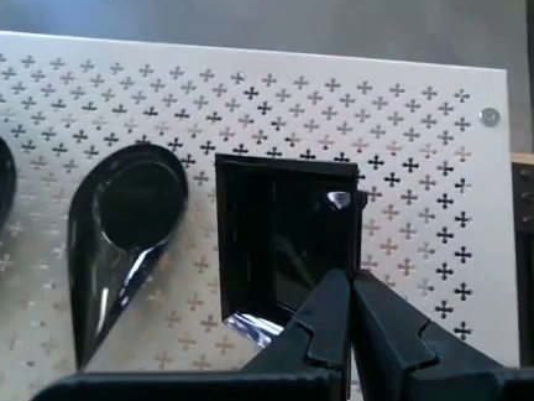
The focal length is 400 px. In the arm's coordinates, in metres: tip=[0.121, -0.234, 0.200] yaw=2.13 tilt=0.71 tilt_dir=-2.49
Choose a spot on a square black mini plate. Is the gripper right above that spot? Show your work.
Square black mini plate: pixel (283, 229)
Spot straight below the gripper: (349, 311)
Offset right in the image ≈ -0.021 m
Offset up in the image ≈ 0.019 m
Image right, in the arm's axes = (cos(yaw), sin(yaw)) = (cos(2.13), sin(2.13)) = (-0.531, 0.848)
Image up, in the arm's axes = (-sin(yaw), cos(yaw)) = (-0.848, -0.531)
Move = offset right · image right + offset up · image up = -0.021 · (-0.531, 0.848) + 0.019 · (-0.848, -0.531) = (-0.005, -0.028) m
Target = tip + move = (0.121, -0.234) + (-0.005, -0.028) = (0.116, -0.262) m
Length of the move = √((-0.005)² + (-0.028)²) = 0.028 m
Lined up (within 0.02 m)? 0.028 ≥ 0.02, so no
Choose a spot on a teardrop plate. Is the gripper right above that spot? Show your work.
Teardrop plate: pixel (127, 243)
Spot straight below the gripper: (349, 311)
Offset right in the image ≈ -0.090 m
Offset up in the image ≈ 0.026 m
Image right, in the arm's axes = (cos(yaw), sin(yaw)) = (cos(2.13), sin(2.13)) = (-0.531, 0.848)
Image up, in the arm's axes = (-sin(yaw), cos(yaw)) = (-0.848, -0.531)
Move = offset right · image right + offset up · image up = -0.090 · (-0.531, 0.848) + 0.026 · (-0.848, -0.531) = (0.026, -0.090) m
Target = tip + move = (0.121, -0.234) + (0.026, -0.090) = (0.147, -0.324) m
Length of the move = √(0.026² + (-0.090)²) = 0.094 m
Lined up (within 0.02 m)? 0.094 ≥ 0.02, so no
